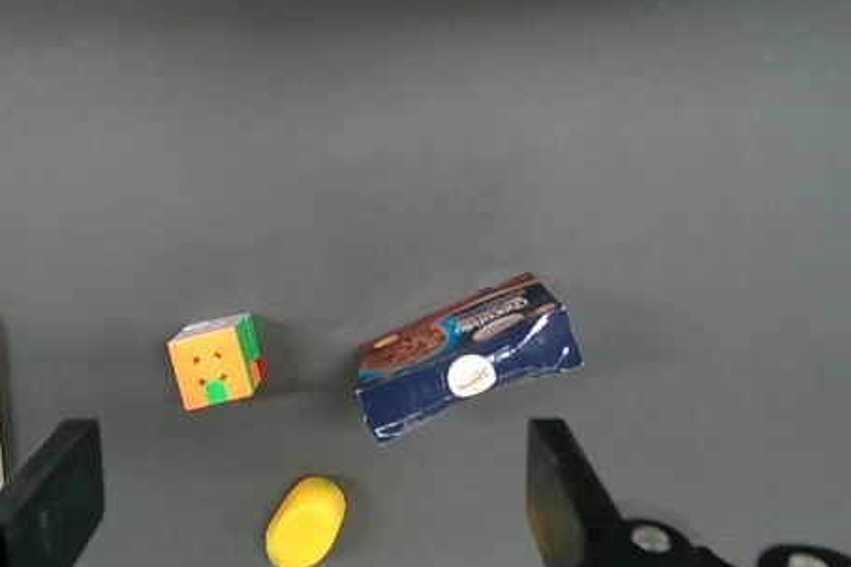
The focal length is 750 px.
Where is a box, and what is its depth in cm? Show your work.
Pixel: (508, 333)
Endpoints: (360, 395), (566, 313)
Size in the image = sqrt((566 - 360)^2 + (395 - 313)^2) = 222 px
Physical size ≈ 15.3 cm
Distance = focal length * physical size / size in the image = 750 * 15.3 / 222 = 51.7 cm
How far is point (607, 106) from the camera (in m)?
0.61
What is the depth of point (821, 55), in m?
0.61
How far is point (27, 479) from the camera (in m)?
0.12
